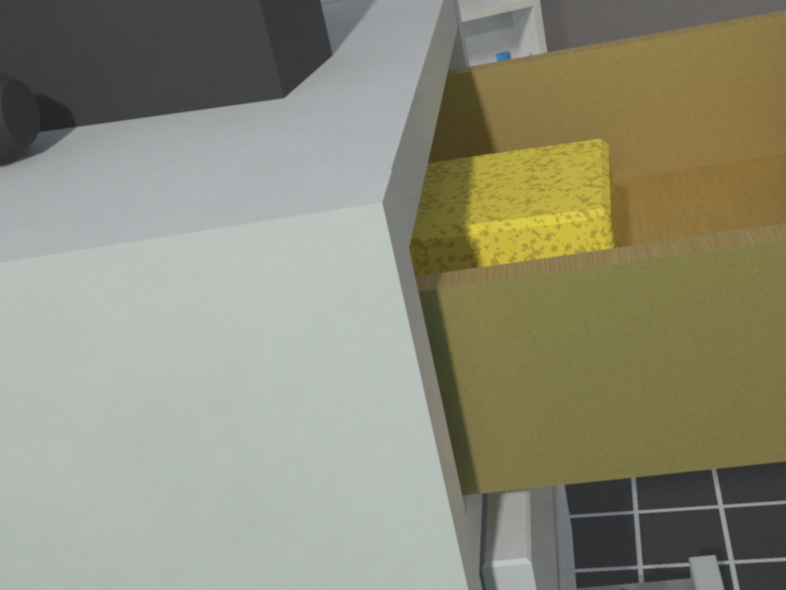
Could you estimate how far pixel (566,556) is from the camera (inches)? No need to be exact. 16
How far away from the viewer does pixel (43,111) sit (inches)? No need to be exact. 12
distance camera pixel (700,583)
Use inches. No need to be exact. 19
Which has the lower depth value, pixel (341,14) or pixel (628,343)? pixel (628,343)
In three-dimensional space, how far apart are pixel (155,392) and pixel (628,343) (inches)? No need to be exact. 4
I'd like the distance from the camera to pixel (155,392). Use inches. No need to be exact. 8
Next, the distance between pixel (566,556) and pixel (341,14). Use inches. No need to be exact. 9
